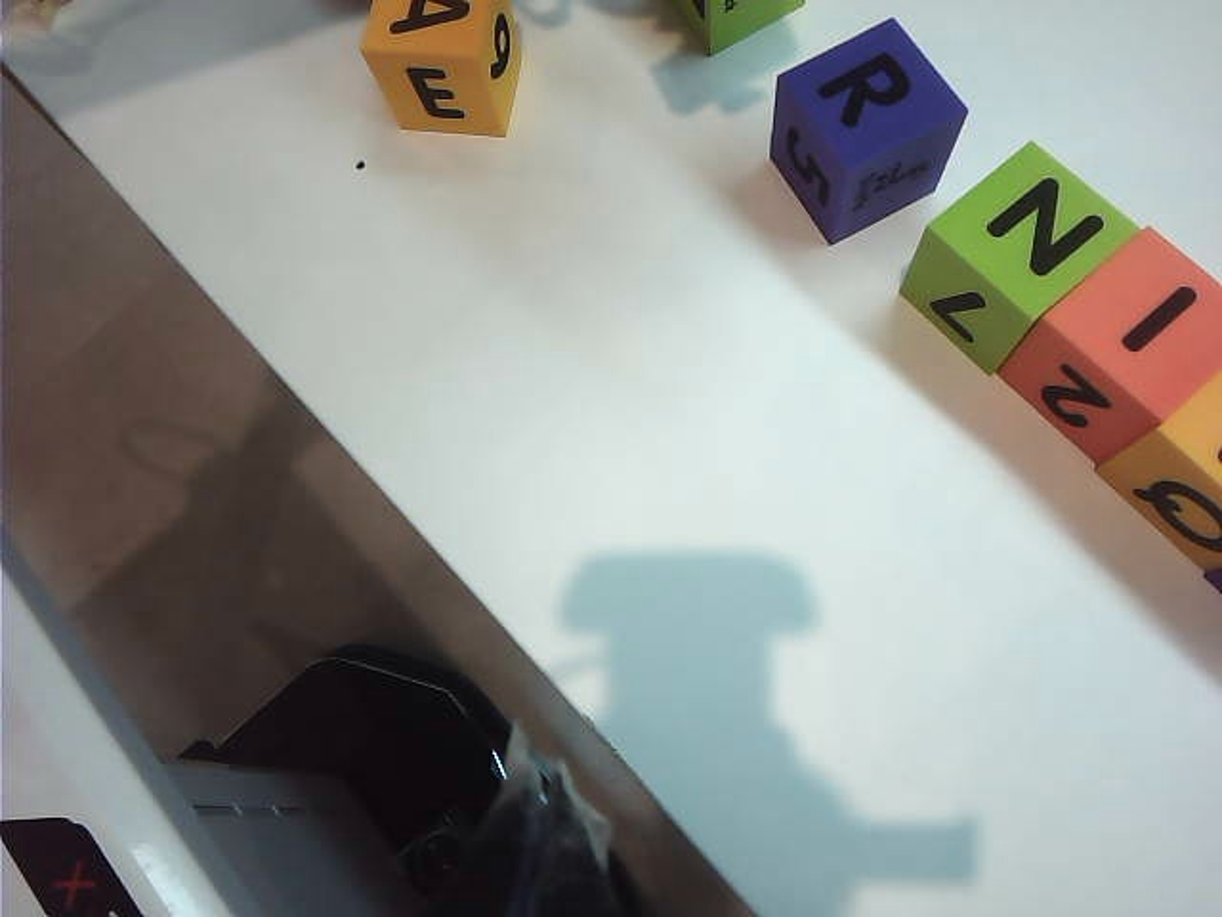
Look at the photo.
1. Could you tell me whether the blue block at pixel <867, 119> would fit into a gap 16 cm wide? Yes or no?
Yes.
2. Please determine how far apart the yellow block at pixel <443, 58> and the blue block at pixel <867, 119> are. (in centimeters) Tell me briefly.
Somewhere around 17.1 cm.
